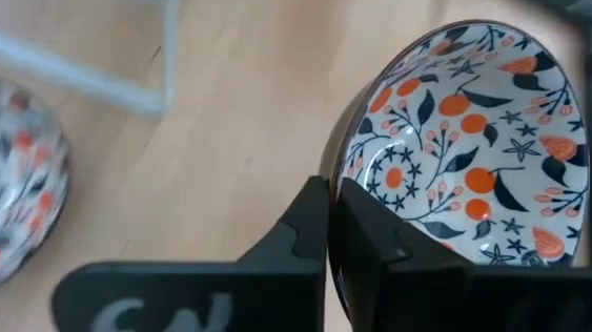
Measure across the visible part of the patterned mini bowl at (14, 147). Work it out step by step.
True span: about 10.9 cm
Opposite edges: (13, 84), (13, 273)
Span in pixels = 273 - 84 = 189 px
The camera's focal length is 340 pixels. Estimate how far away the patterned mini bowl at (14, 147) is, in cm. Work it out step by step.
Depth = focal length * true span / span in pixels = 340 * 10.9 / 189 = 19.6 cm
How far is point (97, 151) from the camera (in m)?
0.255
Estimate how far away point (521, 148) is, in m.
0.158
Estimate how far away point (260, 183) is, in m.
0.285
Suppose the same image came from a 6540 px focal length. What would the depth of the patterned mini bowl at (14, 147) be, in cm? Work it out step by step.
Depth = focal length * true span / span in pixels = 6540 * 10.9 / 189 = 377.2 cm
